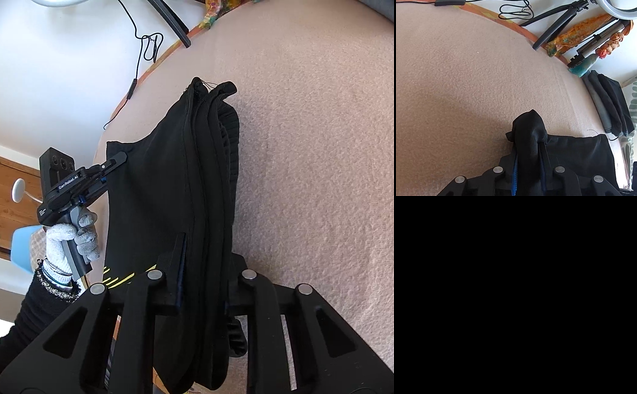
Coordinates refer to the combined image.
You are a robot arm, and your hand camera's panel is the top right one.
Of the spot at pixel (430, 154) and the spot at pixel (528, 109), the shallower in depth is the spot at pixel (430, 154).
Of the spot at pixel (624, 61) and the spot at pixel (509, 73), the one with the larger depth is the spot at pixel (624, 61).
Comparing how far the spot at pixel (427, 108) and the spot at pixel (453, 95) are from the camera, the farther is the spot at pixel (453, 95).
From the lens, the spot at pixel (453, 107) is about 101 mm away.
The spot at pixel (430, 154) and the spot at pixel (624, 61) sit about 687 mm from each other.
